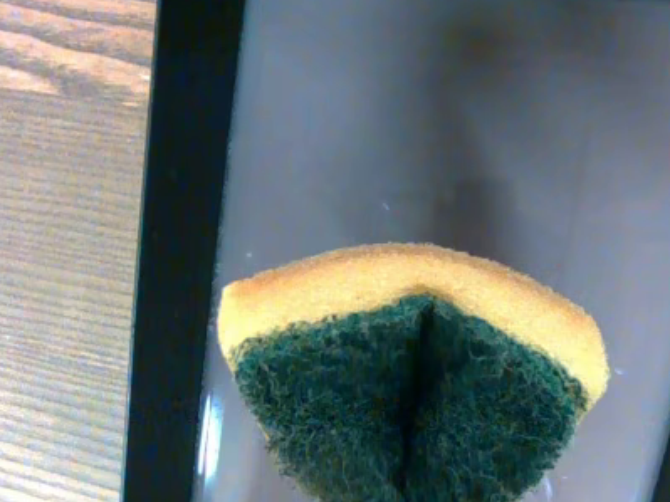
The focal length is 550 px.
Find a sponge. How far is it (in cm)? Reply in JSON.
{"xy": [420, 366], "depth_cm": 7.7}
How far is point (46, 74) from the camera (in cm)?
20.1
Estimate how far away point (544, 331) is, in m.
0.076
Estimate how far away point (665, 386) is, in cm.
19.1
